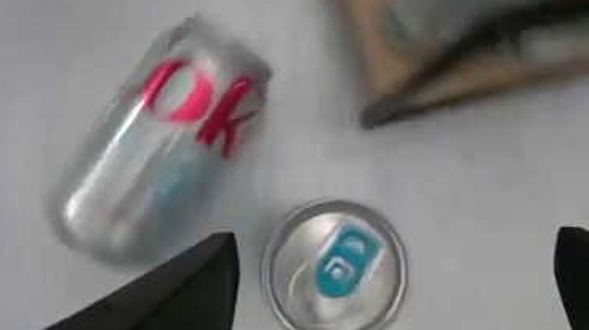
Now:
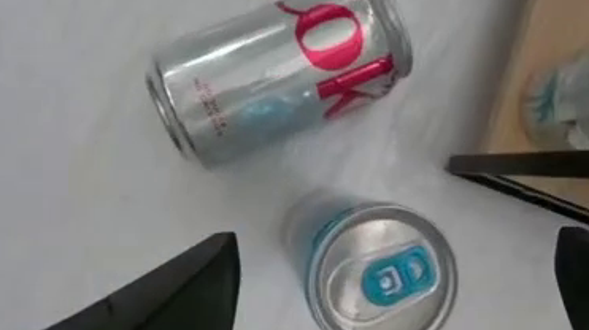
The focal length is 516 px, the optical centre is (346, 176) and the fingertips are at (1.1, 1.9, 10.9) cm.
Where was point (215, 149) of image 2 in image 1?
[150, 242]
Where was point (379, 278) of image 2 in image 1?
[330, 273]
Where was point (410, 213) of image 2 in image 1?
[325, 203]
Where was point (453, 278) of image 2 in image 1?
[394, 236]
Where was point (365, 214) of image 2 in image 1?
[288, 226]
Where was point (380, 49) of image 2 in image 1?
[228, 75]
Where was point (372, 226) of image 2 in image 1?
[304, 229]
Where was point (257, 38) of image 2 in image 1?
[121, 135]
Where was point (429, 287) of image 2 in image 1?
[379, 251]
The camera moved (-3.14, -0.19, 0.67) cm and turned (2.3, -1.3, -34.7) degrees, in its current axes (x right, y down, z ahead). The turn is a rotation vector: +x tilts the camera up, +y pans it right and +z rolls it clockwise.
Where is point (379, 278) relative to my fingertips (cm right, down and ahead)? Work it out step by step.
Match in image 1: (330, 273)
Lens distortion: small
Corrected for the turn = (330, 273) rotated by (-2.3, 1.3, 34.7) degrees = (282, 270)
Disparity in x = 282 - 379 = -97 px
Pixels from centre = 282 - 346 = -64 px
Depth = (focal length × move right - pixels from centre × move ahead) / disparity = (516 × (-3.14) - (-64) × 0.67) / (-97) = (-1620.24 - (-42.88)) / (-97) = -1577.36 / (-97) = 16.3 cm
Right of the camera = (x - centre x) × depth / focal length = (379 - 346) × 16.3 / 516 = 1.0 cm
Down from the camera = (y - centre y) × depth / focal length = (278 - 176) × 16.3 / 516 = 3.2 cm
From the fingertips = (right, down, depth) - fingertips = (1.0, 3.2, 16.3) - (1.1, 1.9, 10.9) = (-0.1, 1.3, 5.4) cm
Would closing now pinch that exact spot? no
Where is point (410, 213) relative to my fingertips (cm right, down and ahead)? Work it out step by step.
Match in image 1: (325, 203)
Lens distortion: small
Corrected for the turn = (325, 203) rotated by (-2.3, 1.3, 34.7) degrees = (318, 209)
Disparity in x = 318 - 410 = -92 px
Pixels from centre = 318 - 346 = -28 px
Depth = (focal length × move right - pixels from centre × move ahead) / disparity = (516 × (-3.14) - (-28) × 0.67) / (-92) = (-1620.24 - (-18.76)) / (-92) = -1601.48 / (-92) = 17.4 cm
Right of the camera = (x - centre x) × depth / focal length = (410 - 346) × 17.4 / 516 = 2.2 cm
Down from the camera = (y - centre y) × depth / focal length = (213 - 176) × 17.4 / 516 = 1.2 cm
From the fingertips = (right, down, depth) - fingertips = (2.2, 1.2, 17.4) - (1.1, 1.9, 10.9) = (1.1, -0.7, 6.5) cm
Would closing now pinch that exact spot? no
